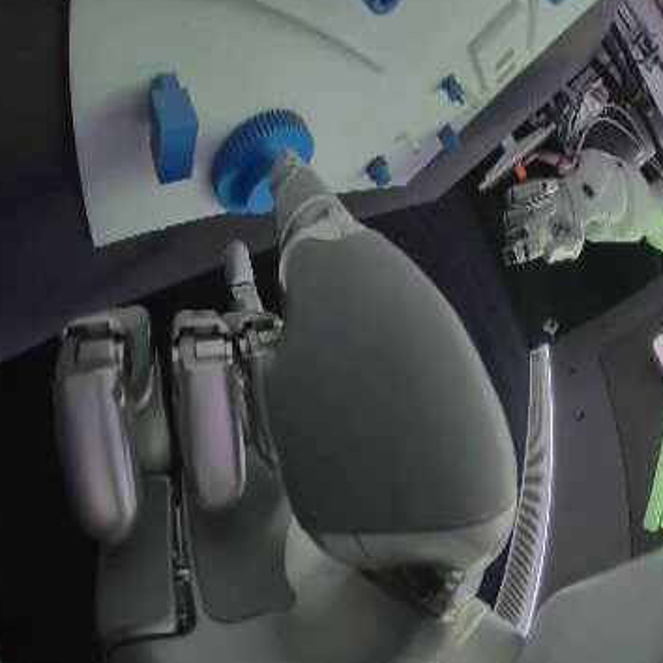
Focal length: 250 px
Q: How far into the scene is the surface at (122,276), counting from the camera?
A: 143 mm
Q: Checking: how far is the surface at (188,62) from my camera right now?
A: 56 mm
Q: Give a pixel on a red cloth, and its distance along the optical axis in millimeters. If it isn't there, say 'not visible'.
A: not visible
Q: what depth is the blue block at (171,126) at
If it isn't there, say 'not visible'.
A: 53 mm
